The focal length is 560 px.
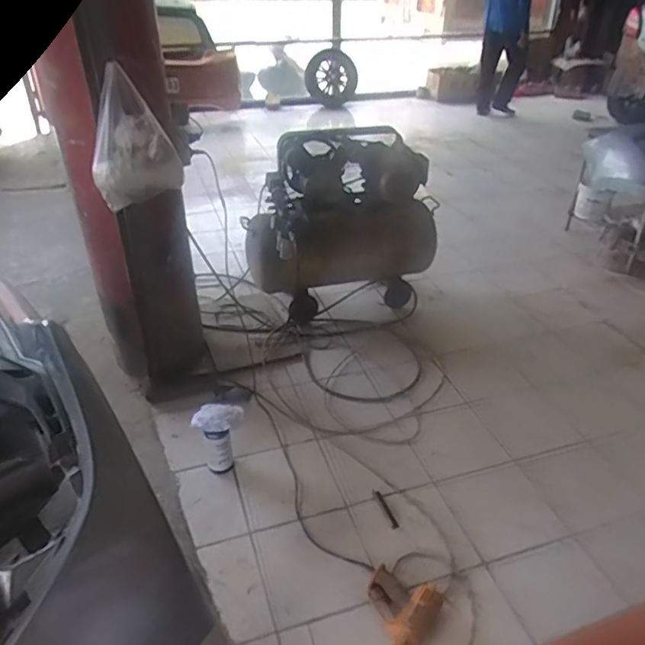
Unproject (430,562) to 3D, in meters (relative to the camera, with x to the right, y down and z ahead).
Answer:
(0.313, 0.695, 1.632)

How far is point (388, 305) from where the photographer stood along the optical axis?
295.1 centimetres

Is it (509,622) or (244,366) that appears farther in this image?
(244,366)

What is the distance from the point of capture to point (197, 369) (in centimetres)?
232.5

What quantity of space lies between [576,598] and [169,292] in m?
1.713

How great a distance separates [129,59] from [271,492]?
1435mm

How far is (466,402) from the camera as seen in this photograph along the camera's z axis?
225.4 cm

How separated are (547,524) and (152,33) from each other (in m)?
1.980

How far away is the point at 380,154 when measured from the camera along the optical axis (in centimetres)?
260.4

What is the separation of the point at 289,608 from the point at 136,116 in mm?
1514

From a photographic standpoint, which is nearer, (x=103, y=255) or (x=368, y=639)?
(x=368, y=639)

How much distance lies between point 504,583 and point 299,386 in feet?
3.518

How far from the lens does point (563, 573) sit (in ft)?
5.414

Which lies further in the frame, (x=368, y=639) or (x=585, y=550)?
(x=585, y=550)

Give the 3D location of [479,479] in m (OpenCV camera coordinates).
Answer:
(0.527, 0.527, 1.896)

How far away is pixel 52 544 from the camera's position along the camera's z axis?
26.93 inches

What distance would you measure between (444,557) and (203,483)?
2.639ft

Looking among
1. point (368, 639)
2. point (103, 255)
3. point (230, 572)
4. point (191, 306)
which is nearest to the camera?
point (368, 639)

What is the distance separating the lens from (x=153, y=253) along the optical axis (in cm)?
212.4

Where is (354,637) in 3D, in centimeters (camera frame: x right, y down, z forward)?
(8.1, 80.2, 143.3)

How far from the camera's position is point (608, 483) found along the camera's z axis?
1.897 metres

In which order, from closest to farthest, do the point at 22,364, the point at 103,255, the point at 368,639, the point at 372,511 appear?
the point at 22,364, the point at 368,639, the point at 372,511, the point at 103,255

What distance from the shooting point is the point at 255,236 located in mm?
2699
